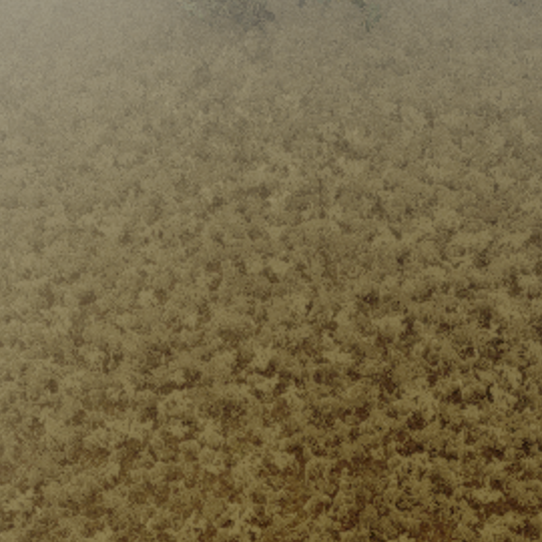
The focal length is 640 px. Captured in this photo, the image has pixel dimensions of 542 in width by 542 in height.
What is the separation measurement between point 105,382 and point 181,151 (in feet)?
24.9

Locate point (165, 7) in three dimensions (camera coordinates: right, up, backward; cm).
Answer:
(-409, 1034, -2488)

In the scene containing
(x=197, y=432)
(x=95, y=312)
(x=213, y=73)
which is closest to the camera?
(x=197, y=432)

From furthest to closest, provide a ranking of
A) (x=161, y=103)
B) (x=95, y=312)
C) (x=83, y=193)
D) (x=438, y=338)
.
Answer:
(x=161, y=103) → (x=83, y=193) → (x=95, y=312) → (x=438, y=338)

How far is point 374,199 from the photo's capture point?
645 inches

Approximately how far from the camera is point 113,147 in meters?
18.3

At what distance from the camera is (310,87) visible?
20192 mm

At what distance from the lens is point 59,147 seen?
18657mm

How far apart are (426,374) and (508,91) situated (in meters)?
10.7

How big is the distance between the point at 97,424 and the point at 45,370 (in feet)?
5.10

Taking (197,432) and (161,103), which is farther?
(161,103)

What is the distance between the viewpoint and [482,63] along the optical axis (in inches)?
812

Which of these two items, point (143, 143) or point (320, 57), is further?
point (320, 57)

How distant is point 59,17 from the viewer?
80.1 feet

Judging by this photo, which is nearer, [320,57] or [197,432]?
[197,432]

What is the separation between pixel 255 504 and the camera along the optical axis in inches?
429

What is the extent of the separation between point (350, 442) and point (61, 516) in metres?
5.08

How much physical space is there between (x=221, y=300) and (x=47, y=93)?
10482mm

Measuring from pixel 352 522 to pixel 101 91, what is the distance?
15.1 meters

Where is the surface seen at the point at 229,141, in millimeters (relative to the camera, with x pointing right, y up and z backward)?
(-1117, 3602, -17667)

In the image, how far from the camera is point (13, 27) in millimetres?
24058

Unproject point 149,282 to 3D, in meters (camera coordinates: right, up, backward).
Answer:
(-2.75, -0.23, -14.77)

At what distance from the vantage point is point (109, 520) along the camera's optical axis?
1113cm
